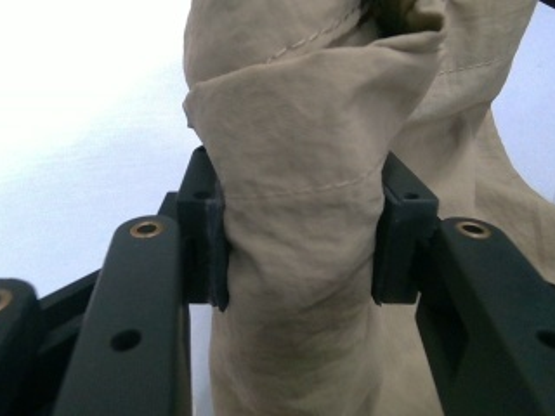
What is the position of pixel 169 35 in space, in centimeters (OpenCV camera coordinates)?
(-7.3, -11.6, 25.0)

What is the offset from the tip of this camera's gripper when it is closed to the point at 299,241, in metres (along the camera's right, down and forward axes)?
(0.004, 0.012, -0.025)

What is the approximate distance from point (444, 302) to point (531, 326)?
0.070ft

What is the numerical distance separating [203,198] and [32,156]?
6.03 inches

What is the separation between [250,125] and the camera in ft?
0.261

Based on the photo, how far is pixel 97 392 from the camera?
46 mm

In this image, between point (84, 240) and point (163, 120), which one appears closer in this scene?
point (84, 240)

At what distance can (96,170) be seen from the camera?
0.627 feet

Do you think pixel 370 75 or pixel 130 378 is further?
pixel 370 75

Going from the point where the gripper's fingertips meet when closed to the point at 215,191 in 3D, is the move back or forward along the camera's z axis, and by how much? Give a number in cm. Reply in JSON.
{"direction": "back", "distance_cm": 2.3}

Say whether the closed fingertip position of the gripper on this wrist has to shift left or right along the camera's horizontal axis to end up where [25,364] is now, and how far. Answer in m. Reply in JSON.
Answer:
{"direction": "left", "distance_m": 0.040}

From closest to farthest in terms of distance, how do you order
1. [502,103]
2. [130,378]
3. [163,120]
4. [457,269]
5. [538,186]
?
[130,378]
[457,269]
[163,120]
[538,186]
[502,103]

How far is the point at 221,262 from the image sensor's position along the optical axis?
87 mm

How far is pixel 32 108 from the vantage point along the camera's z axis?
201 millimetres

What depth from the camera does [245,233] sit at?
0.276ft

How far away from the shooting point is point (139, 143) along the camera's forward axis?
205 mm

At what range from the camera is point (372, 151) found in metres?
0.081

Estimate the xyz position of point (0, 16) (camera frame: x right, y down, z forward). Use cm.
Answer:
(-17.3, -12.0, 22.7)

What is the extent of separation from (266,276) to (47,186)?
0.493ft

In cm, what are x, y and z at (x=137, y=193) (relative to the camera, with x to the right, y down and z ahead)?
(-7.2, -0.8, 19.0)

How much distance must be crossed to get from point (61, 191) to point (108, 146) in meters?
0.035

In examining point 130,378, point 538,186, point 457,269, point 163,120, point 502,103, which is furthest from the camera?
point 502,103

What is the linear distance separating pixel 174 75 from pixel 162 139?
51 millimetres

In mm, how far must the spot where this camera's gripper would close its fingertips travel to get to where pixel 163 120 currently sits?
135

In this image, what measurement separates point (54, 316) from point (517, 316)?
8.0cm

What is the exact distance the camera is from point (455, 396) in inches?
2.77
